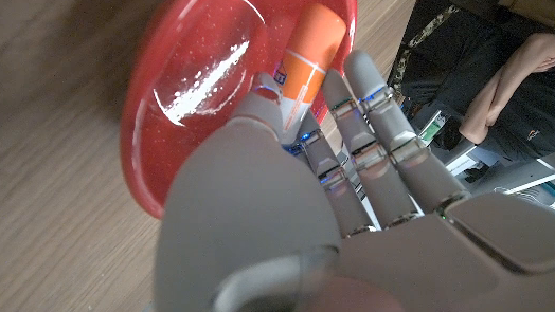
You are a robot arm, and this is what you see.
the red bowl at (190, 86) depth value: 6.3 inches
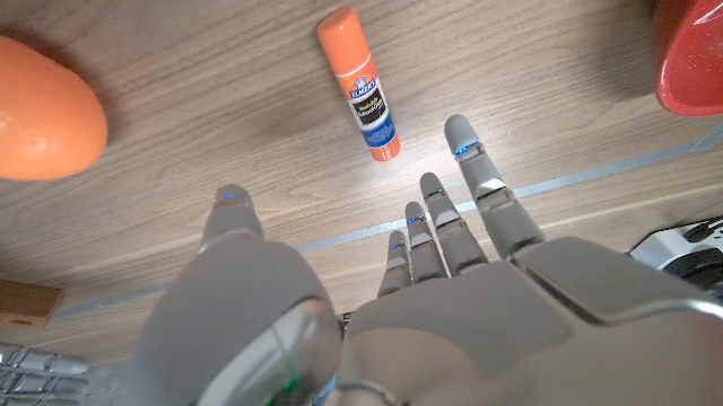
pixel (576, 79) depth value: 8.4 inches
